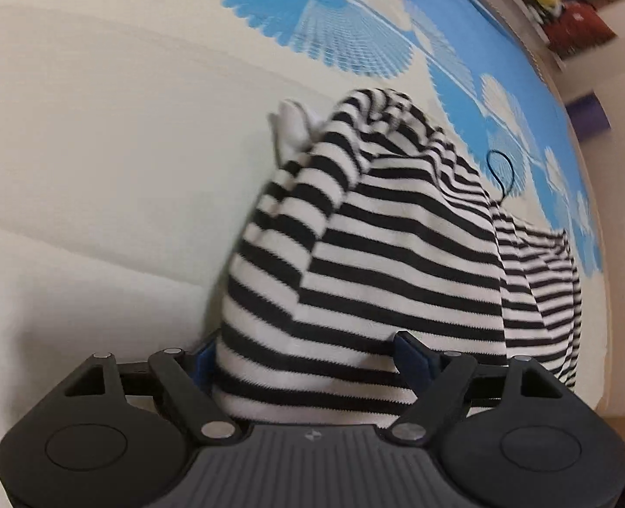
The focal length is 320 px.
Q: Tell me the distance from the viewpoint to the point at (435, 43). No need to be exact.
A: 37 centimeters
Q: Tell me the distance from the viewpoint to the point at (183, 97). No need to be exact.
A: 16 centimeters
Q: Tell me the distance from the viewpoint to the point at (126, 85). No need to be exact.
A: 14 centimeters
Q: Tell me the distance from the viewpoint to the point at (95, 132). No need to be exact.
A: 13 centimeters
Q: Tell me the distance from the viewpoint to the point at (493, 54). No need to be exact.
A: 56 centimeters
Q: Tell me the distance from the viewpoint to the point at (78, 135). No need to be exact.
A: 12 centimeters
